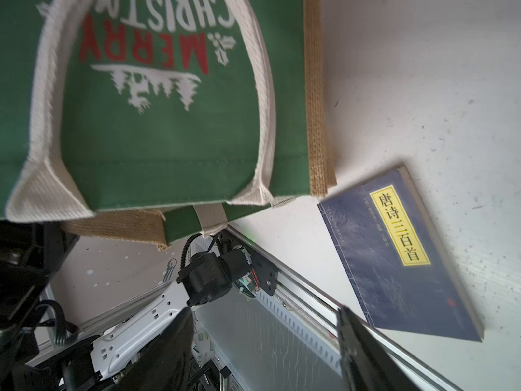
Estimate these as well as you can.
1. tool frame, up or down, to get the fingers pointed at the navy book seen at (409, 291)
Down
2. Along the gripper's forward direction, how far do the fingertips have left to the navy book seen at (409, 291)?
5.2in
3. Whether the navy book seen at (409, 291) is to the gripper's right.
Yes
